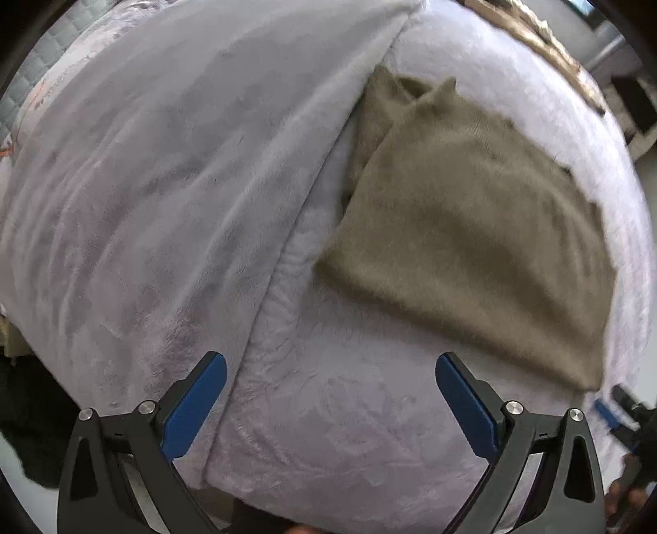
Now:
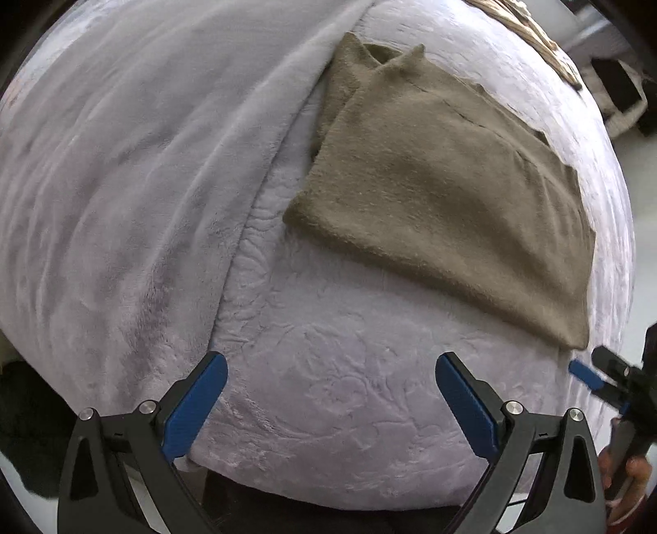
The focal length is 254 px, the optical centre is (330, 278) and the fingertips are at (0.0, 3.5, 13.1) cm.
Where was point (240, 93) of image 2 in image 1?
[271, 127]
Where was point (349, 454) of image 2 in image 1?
[359, 489]
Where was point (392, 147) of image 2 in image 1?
[423, 193]
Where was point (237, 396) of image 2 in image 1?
[258, 432]
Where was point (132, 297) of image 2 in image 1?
[159, 332]
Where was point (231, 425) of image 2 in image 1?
[250, 456]
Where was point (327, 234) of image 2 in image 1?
[356, 287]
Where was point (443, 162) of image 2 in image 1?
[472, 209]
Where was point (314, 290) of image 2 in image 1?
[339, 339]
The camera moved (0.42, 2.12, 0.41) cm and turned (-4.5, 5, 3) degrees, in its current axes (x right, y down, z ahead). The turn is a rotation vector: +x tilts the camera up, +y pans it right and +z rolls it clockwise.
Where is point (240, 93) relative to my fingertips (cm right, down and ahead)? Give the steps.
Match in image 1: (271, 127)
Lens distortion: too large to triangulate
Depth by eye ≈ 15.9 cm
Right of the camera ≈ -7.5 cm
Down from the camera ≈ -15.4 cm
Offset = (right, down, depth) - fingertips = (-7.5, -15.4, 15.9) - (0.0, 3.5, 13.1) = (-7.5, -18.9, 2.8) cm
Between the fingers? no
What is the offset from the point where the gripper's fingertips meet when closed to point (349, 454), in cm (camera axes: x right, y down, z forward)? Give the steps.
Match in image 1: (359, 489)
Lens distortion: too large to triangulate
Depth by eye ≈ 17.2 cm
Right of the camera ≈ 1.5 cm
Down from the camera ≈ 14.5 cm
Offset = (right, down, depth) - fingertips = (1.5, 14.5, 17.2) - (0.0, 3.5, 13.1) = (1.5, 11.0, 4.1) cm
Between the fingers? no
